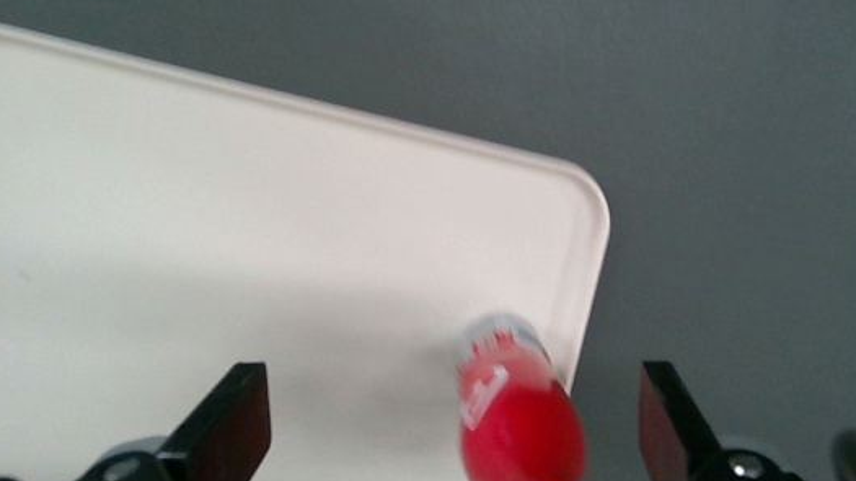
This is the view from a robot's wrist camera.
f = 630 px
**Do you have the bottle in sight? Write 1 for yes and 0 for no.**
1

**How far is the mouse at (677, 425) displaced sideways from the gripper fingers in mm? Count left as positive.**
Mouse not visible.

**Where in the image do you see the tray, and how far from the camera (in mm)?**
(204, 207), 337 mm

